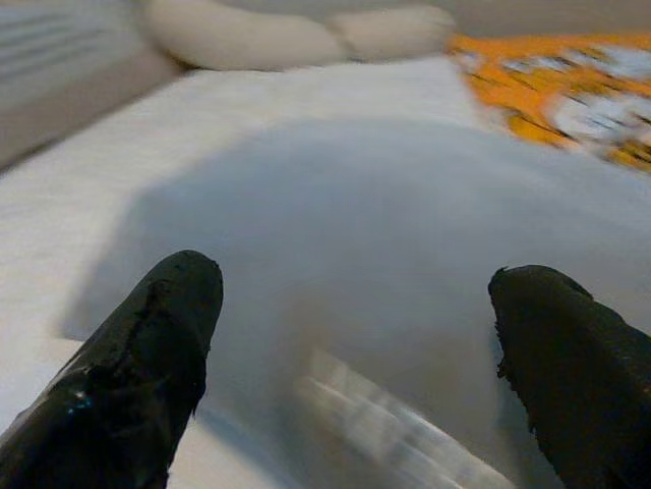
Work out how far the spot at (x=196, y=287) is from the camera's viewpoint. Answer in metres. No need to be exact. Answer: 0.09 m.
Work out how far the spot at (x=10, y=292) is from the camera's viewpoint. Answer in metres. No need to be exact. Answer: 0.37 m.
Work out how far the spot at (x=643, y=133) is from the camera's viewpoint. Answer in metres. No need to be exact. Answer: 0.51 m.
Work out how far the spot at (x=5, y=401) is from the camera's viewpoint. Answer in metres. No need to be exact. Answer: 0.28 m.
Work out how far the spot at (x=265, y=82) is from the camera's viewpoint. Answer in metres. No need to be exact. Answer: 0.88 m.
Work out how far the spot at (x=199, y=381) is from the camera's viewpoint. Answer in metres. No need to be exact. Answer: 0.08 m.
